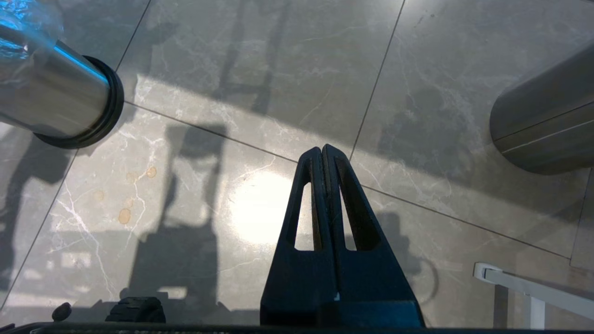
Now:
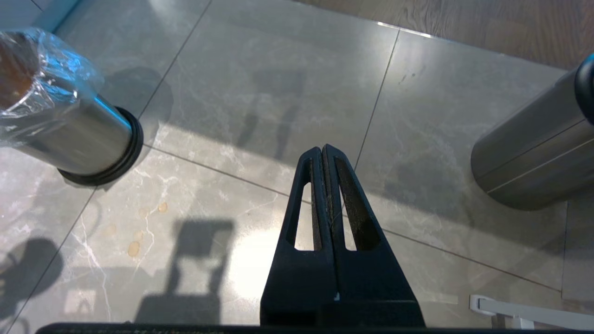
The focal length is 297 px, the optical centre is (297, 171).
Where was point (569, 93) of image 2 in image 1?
out of view
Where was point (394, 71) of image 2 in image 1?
[409, 11]
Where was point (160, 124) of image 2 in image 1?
[140, 78]
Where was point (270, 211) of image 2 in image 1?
[267, 175]
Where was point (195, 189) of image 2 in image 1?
[185, 151]
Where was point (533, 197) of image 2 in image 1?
[557, 162]
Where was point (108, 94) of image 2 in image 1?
[78, 42]
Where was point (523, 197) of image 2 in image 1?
[545, 162]
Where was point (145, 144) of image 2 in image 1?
[127, 101]
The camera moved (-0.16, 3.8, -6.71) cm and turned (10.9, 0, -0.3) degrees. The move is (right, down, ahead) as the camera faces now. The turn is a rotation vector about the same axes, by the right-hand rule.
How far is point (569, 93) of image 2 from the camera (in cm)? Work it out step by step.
Same point in image 1: out of view, so can't triangulate
Depth ≈ 49.0 cm
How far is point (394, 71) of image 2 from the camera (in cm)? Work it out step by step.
Same point in image 1: (409, 11)
Lens distortion: small
Without the rotation = (409, 11) rotated by (-10.9, 0, 0.3) degrees = (401, 78)
Disparity in x = 401 − 394 = 7 px, too small to triangulate
Depth ≈ 84.1 cm
